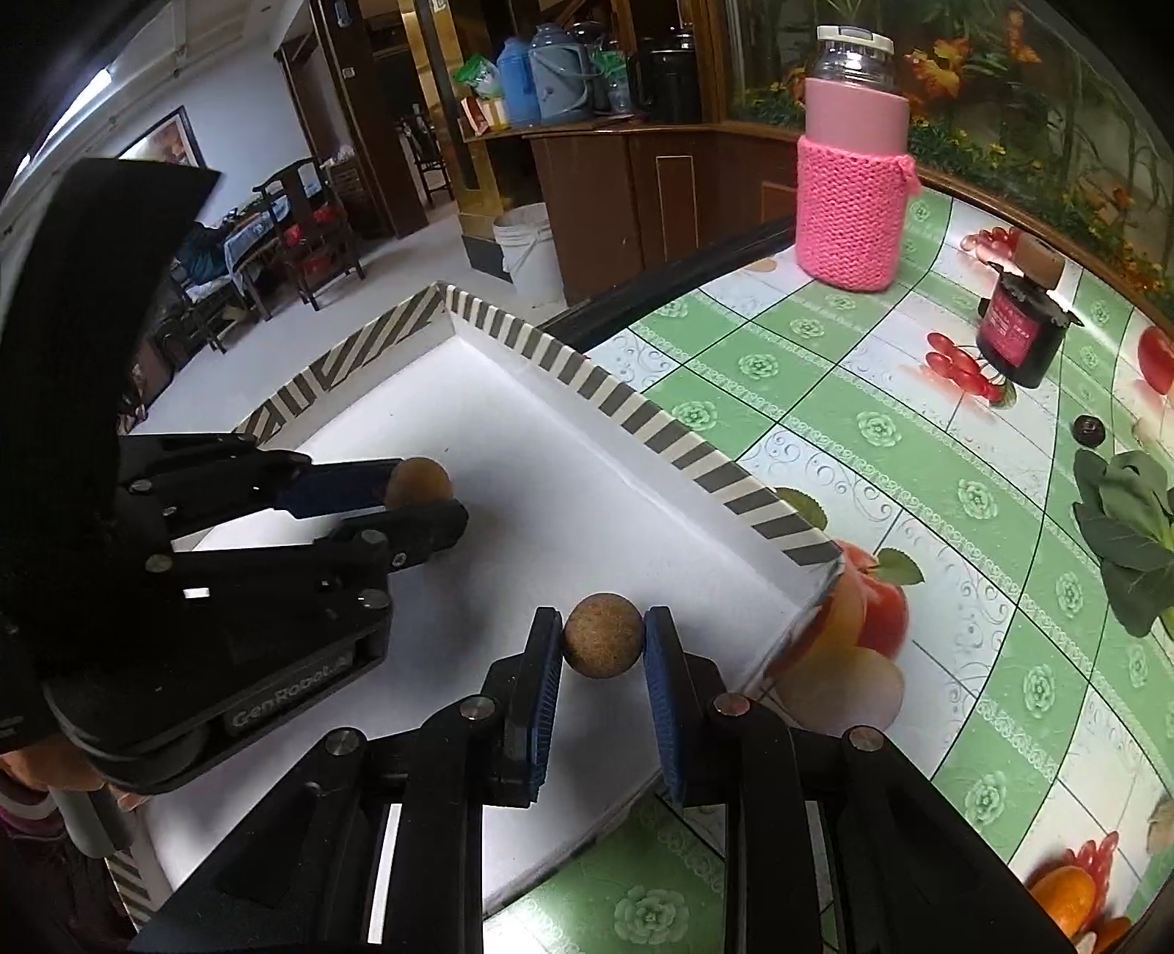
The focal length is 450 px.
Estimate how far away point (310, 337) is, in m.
2.035
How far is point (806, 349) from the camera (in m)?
0.214
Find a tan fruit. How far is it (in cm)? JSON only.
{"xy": [605, 627], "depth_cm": 11.1}
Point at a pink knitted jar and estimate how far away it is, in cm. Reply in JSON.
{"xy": [853, 197], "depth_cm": 19.0}
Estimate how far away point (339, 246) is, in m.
2.354
